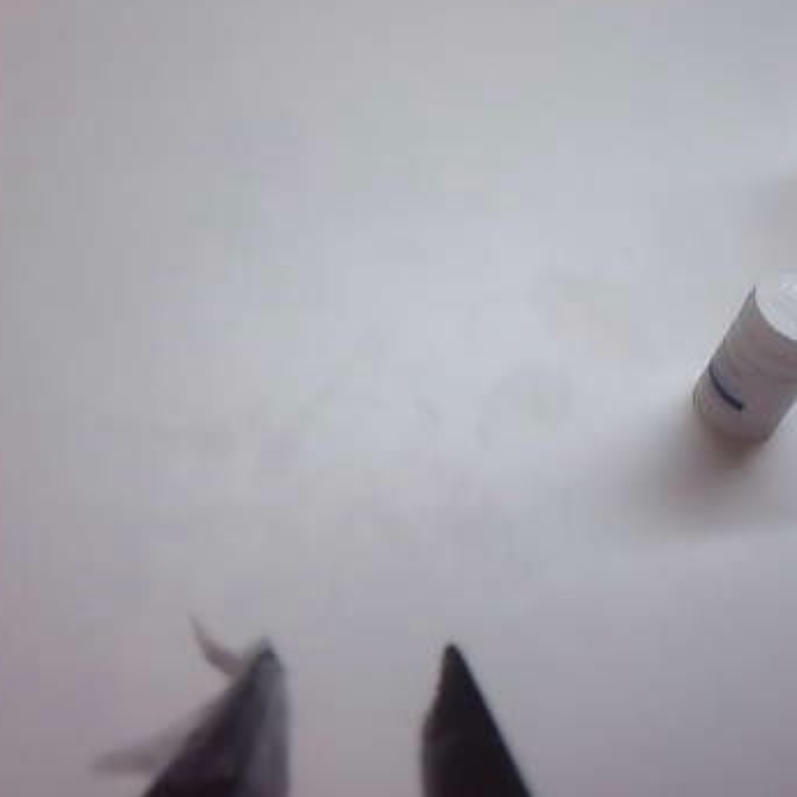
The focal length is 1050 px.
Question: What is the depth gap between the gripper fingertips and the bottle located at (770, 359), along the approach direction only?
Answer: Around 21.9 cm forward.

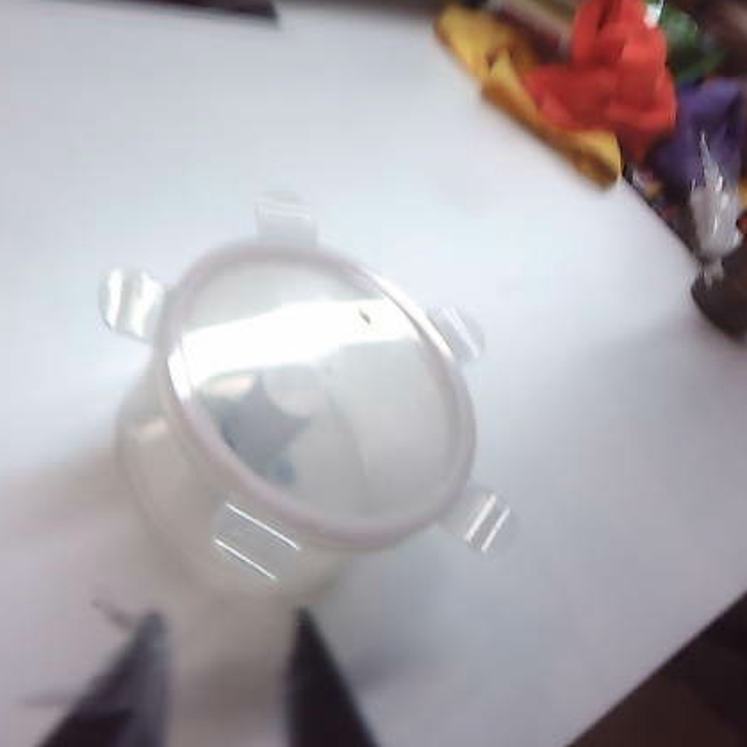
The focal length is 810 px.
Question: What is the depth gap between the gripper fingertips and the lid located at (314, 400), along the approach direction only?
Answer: Around 25.3 cm forward.

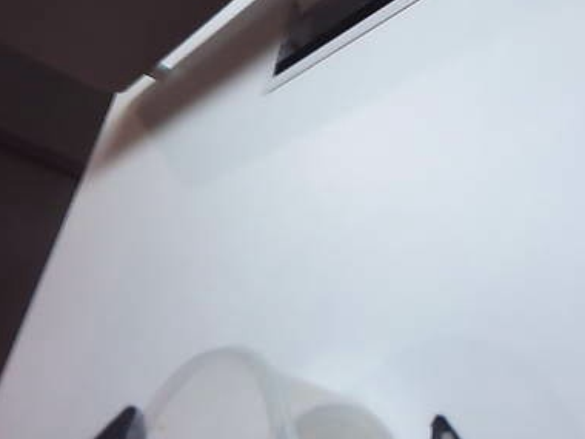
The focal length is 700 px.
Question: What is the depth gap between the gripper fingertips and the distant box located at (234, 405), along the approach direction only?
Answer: Around 17.2 cm forward.

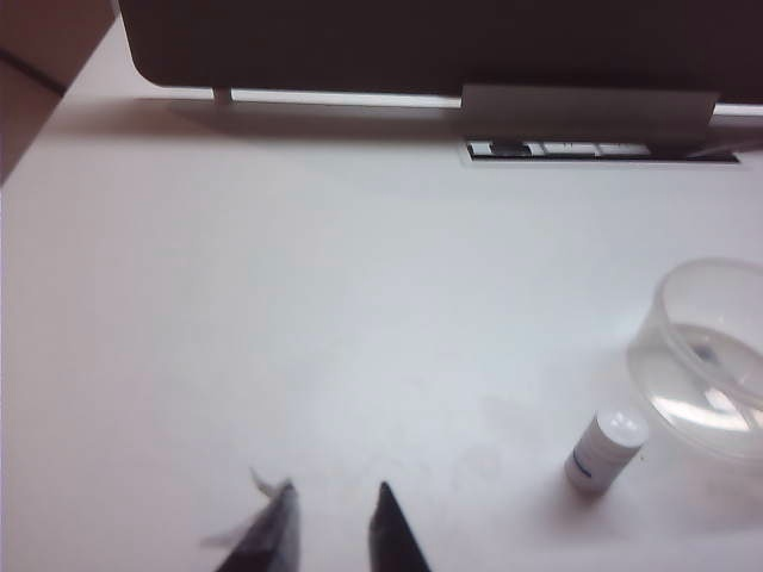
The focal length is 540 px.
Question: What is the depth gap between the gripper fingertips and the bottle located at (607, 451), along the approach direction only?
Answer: Around 18.3 cm forward.

